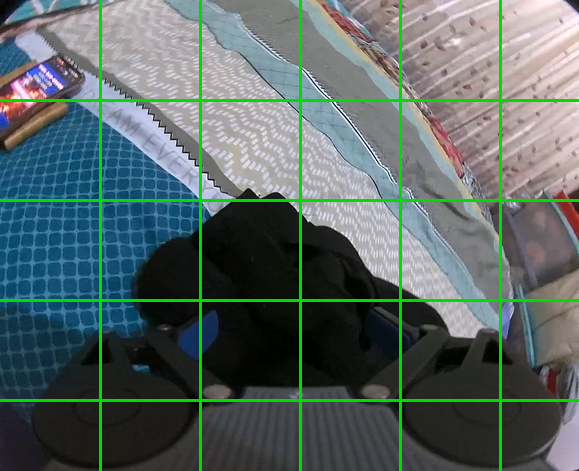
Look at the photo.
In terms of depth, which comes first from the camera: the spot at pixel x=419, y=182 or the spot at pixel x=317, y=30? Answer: spot at pixel x=317, y=30
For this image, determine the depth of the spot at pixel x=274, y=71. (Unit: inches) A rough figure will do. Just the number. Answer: 14
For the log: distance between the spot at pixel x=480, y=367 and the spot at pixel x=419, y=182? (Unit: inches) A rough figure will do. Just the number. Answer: 22
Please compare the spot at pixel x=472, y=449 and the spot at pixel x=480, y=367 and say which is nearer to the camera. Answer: spot at pixel x=472, y=449
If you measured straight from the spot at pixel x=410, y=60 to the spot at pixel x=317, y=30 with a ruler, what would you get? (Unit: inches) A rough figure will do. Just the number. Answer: 25
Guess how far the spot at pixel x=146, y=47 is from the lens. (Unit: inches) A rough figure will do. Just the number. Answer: 8
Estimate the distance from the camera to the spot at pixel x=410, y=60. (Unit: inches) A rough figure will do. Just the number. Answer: 32
